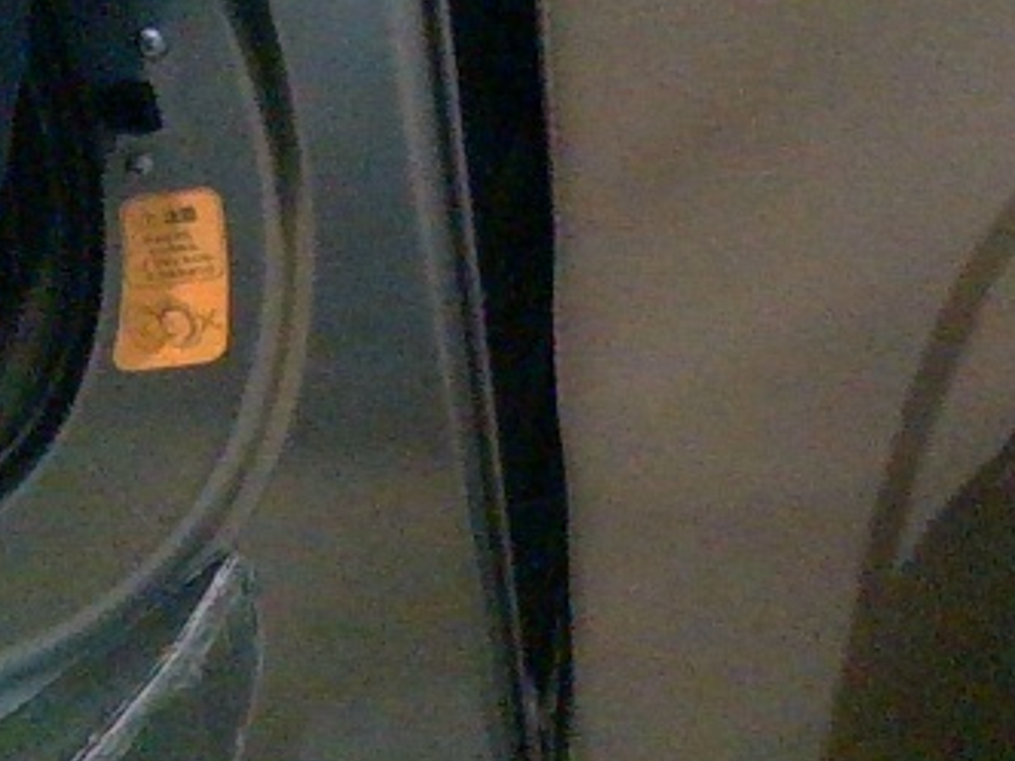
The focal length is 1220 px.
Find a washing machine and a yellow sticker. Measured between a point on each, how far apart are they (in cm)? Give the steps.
Washing machine: at (252, 328), depth: about 38.0 cm
Yellow sticker: at (172, 230), depth: about 36.4 cm
Difference in the image plane: about 3.5 cm
Depth difference = 38.0 - 36.4 = 1.6 cm
Distance = sqrt(difference in the image plane^2 + depth difference^2) = sqrt(3.5^2 + 1.6^2) = 3.8 cm
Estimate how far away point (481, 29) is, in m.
0.357
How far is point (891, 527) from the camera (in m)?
0.432
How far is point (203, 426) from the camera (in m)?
0.400
